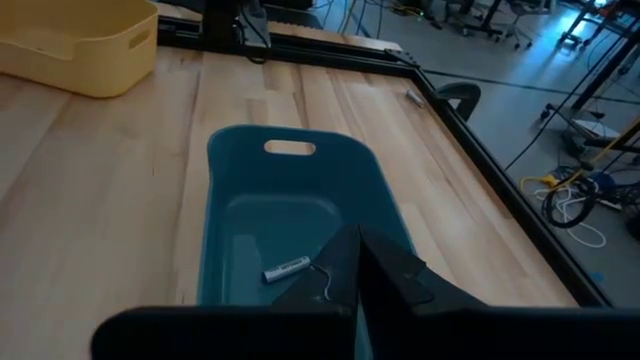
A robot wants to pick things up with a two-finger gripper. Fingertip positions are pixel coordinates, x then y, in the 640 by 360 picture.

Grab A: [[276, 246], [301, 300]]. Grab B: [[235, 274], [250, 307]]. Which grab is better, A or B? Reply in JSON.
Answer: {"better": "A", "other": "misses"}

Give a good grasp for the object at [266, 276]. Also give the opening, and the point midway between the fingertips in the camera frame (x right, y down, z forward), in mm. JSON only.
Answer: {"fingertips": [[277, 258], [293, 288]], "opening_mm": 31, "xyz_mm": [-33, 78, 274]}

